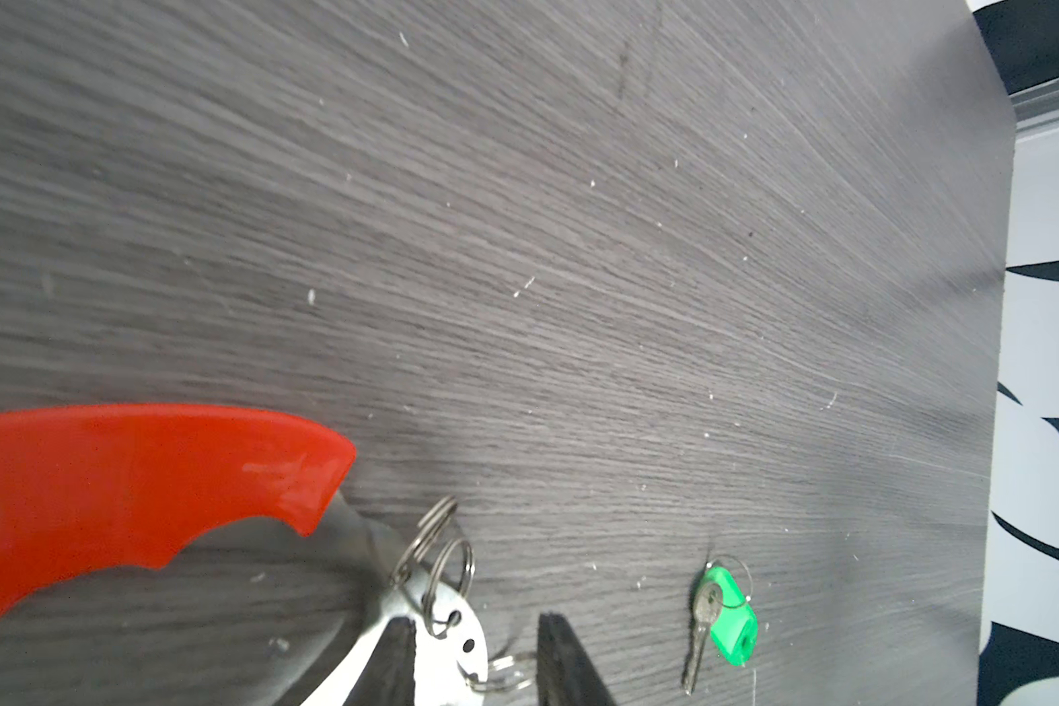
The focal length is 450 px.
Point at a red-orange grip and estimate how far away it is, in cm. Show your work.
Pixel: (100, 486)
Edges: (57, 409), (87, 572)
Span in pixels = √((87 - 57)² + (572 - 409)²) = 166 px
Physical span ≈ 2.6 cm
Distance = focal length · physical span / span in pixels = 450 · 2.6 / 166 = 7.0 cm
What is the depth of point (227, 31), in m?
0.090
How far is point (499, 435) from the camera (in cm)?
12.6
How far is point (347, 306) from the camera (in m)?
0.104
